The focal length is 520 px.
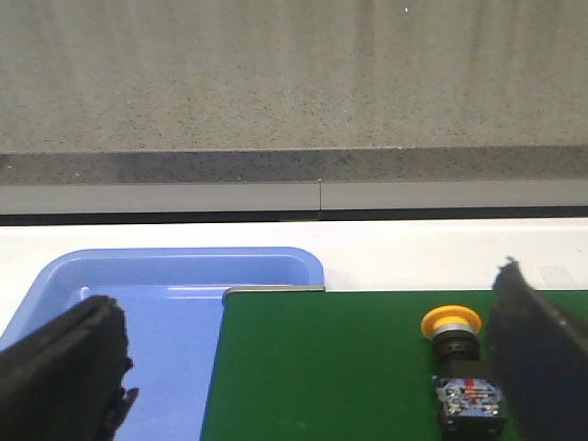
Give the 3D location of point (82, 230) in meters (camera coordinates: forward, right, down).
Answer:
(0.584, -0.233, 0.010)

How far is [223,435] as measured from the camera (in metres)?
0.317

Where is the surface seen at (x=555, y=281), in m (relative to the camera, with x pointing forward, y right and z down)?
(0.495, 0.249, 0.058)

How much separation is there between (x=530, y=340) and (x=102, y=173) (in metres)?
0.519

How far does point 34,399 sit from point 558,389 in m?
0.083

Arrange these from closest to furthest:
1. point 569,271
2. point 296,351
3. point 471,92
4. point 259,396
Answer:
point 259,396 < point 296,351 < point 569,271 < point 471,92

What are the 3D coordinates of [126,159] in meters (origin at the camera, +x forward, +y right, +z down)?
(0.536, -0.171, -0.062)

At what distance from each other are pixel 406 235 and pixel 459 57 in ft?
0.959

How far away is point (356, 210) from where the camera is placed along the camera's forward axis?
57.9cm

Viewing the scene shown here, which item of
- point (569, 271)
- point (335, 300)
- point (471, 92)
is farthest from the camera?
point (471, 92)

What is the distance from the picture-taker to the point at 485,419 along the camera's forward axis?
0.292m

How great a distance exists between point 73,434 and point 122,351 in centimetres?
2.1

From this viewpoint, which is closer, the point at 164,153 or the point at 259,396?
the point at 259,396

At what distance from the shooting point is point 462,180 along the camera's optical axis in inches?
21.30

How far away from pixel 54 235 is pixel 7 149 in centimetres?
10.1

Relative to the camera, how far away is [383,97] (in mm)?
612

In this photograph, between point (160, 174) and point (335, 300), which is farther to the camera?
point (160, 174)

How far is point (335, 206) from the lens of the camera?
0.574 meters

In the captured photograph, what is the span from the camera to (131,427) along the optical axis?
0.394 m

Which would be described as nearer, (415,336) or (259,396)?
(259,396)

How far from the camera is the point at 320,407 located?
1.077ft

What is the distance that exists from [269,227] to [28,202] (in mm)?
264

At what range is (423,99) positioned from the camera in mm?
603
